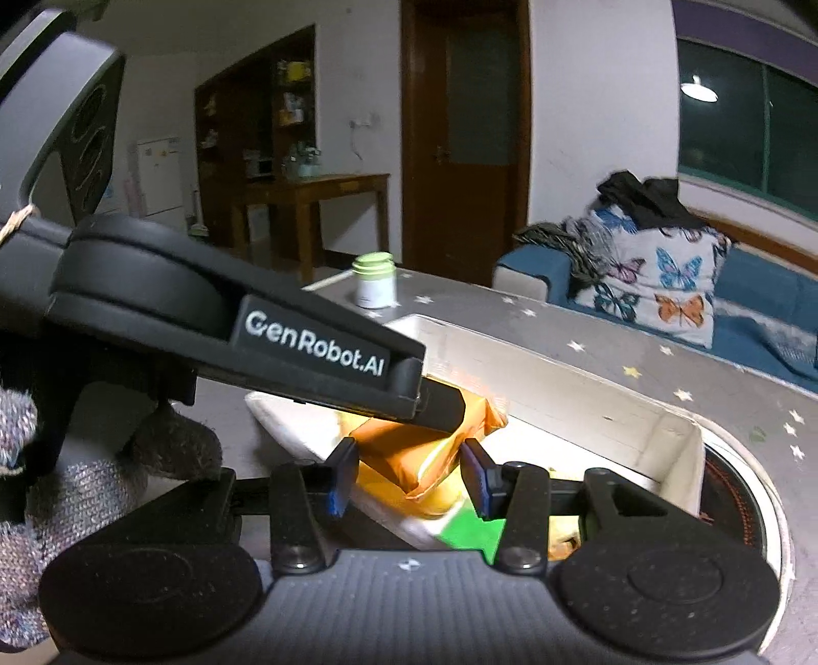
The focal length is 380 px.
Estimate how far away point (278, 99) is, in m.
2.64
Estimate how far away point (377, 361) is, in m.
0.09
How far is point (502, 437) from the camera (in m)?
0.32
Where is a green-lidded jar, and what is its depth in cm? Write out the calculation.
Location: (376, 292)
Edge pixels: (372, 252), (378, 308)
Size in the image = √((378 − 372)² + (308 − 252)²) = 56 px
Physical size ≈ 8.4 cm
Distance from the camera = focal length × physical size / size in the image = 380 × 8.4 / 56 = 57.0 cm
